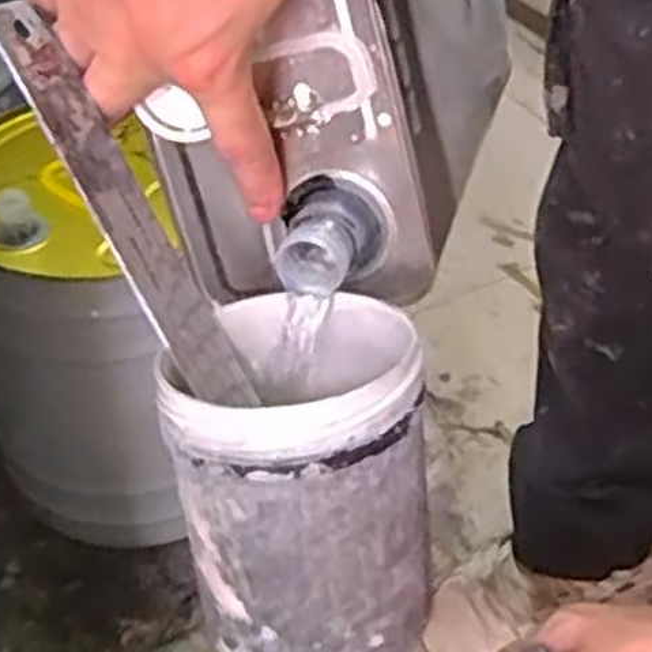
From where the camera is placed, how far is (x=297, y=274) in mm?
371

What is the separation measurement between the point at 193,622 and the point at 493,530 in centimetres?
27.8

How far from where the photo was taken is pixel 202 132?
37.0 cm

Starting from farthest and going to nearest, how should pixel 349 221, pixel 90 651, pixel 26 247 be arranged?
pixel 90 651, pixel 26 247, pixel 349 221

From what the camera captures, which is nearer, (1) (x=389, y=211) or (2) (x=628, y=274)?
(1) (x=389, y=211)

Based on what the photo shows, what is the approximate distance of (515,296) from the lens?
43.83 inches

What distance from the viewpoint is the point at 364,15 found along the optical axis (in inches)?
13.83

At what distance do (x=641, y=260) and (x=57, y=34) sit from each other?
1.251 ft

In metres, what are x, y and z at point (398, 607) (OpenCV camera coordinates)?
(0.024, 0.095, 0.341)

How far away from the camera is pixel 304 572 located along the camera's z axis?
0.322 m

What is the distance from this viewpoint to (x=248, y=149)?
357 mm

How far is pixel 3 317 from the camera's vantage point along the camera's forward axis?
2.445 ft

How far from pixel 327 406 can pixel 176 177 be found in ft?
0.495

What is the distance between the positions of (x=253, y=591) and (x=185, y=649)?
0.526m

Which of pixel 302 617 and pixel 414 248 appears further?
pixel 414 248

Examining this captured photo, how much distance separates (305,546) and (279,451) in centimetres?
3.6

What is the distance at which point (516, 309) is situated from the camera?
1104 millimetres

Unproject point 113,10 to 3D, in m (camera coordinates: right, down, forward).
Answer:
(-0.069, -0.102, 0.308)

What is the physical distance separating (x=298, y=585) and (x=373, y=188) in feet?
0.502

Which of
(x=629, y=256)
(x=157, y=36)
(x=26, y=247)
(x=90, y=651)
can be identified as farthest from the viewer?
(x=90, y=651)

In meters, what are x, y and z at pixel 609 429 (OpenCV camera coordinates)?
(0.193, 0.070, 0.690)

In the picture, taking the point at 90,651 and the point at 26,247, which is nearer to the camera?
the point at 26,247

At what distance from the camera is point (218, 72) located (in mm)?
321
